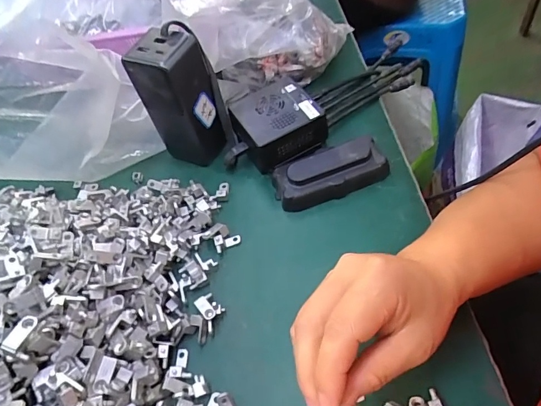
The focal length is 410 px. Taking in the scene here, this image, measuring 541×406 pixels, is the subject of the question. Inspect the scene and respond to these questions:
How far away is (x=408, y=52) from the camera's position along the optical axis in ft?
2.860

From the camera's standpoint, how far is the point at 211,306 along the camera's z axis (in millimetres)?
337

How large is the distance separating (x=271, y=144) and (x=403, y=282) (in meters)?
0.208

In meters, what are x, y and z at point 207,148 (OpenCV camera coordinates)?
(-0.066, -0.057, 0.430)

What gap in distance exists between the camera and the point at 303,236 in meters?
0.382

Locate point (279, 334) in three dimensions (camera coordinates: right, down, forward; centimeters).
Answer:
(0.7, 10.6, 33.1)

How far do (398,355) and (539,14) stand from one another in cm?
156.2

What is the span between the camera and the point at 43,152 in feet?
1.292

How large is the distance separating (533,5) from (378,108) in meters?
1.296

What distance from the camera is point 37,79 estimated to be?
42.8cm

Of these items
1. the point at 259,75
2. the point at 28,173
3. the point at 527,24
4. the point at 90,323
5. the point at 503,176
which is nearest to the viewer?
the point at 90,323

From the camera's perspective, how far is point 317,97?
1.450ft

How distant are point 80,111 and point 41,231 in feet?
0.560

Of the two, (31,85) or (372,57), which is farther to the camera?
(372,57)

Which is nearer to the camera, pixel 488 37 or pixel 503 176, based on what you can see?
pixel 503 176

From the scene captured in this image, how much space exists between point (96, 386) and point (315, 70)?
1.217 ft

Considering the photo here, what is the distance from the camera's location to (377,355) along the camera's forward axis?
0.220m

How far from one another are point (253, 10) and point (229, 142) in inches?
5.35

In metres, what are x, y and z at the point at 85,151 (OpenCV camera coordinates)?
(-0.181, -0.051, 0.403)

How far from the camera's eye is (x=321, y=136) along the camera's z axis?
0.411m

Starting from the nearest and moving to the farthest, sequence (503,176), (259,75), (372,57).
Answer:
(503,176), (259,75), (372,57)

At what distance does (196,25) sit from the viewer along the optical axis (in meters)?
0.404

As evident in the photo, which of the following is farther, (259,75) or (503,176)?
(259,75)
